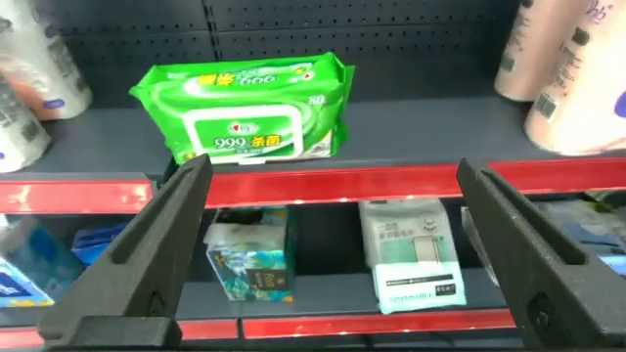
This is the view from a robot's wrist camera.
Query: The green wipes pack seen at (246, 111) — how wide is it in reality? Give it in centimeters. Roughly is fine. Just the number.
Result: 11
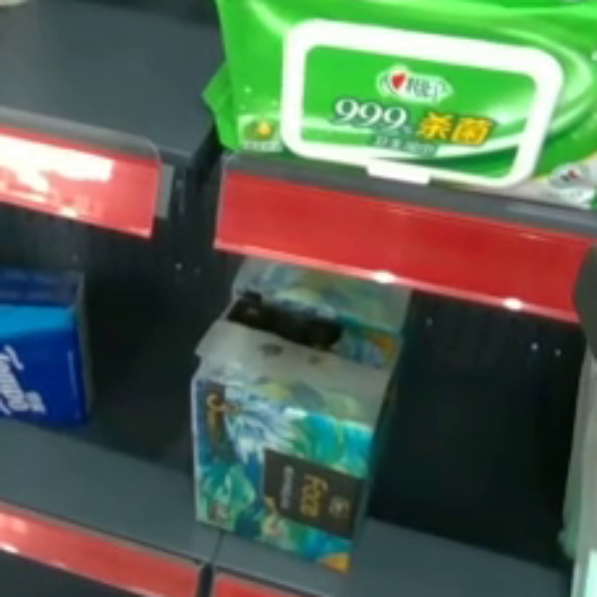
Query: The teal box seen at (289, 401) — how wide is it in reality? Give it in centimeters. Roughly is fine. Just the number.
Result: 13
